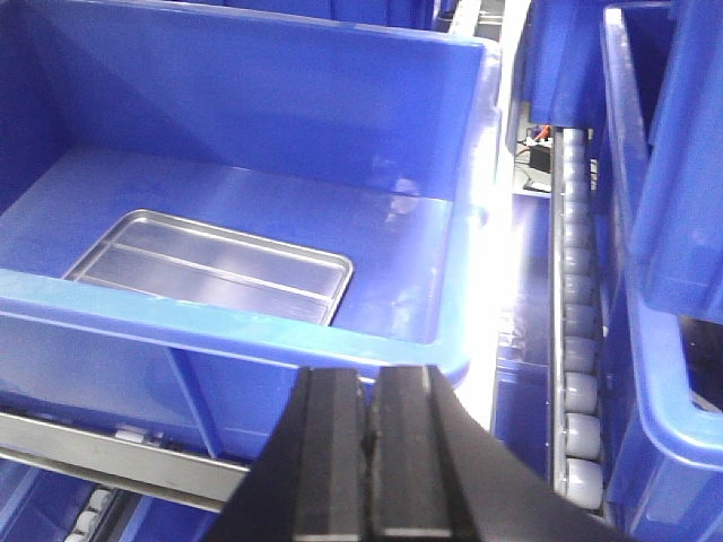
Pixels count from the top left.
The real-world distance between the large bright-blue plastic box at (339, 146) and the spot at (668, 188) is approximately 352mm.
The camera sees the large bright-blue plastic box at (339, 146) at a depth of 558mm.
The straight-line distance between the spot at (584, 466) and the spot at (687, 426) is 184mm.
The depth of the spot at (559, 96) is 663mm.
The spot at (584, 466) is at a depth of 393mm.
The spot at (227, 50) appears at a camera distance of 510mm.
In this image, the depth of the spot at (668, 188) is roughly 255mm.
